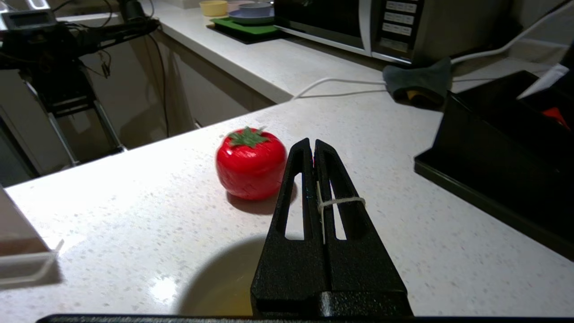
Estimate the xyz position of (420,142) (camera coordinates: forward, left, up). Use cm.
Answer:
(41.3, -18.7, 3.4)

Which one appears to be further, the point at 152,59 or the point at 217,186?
the point at 152,59

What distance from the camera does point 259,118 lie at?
469 mm

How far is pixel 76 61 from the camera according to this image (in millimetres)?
1002

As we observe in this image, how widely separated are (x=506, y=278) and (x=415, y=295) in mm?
82

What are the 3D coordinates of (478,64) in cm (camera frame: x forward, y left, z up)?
(68.6, -44.8, 24.1)

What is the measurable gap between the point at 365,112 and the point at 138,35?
1.135 m

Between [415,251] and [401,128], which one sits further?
[401,128]

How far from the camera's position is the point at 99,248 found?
0.271 metres

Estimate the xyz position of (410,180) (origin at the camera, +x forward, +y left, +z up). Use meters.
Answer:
(0.345, -0.143, -0.017)

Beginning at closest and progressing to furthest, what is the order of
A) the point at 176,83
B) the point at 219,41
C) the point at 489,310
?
the point at 489,310
the point at 219,41
the point at 176,83

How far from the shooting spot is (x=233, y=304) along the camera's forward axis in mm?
153

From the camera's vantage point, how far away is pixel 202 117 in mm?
1182

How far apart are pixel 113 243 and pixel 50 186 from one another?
14.3 centimetres

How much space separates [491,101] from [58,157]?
1.798m

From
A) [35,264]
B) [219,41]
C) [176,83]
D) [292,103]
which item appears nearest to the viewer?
[35,264]

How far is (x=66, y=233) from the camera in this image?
0.936 feet

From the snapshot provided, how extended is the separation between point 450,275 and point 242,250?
18.4 cm

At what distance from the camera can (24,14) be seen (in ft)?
2.769

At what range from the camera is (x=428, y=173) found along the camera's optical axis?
0.342m

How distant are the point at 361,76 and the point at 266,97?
21.5 centimetres

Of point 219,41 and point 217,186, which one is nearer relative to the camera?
point 217,186

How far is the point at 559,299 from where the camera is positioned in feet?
0.745
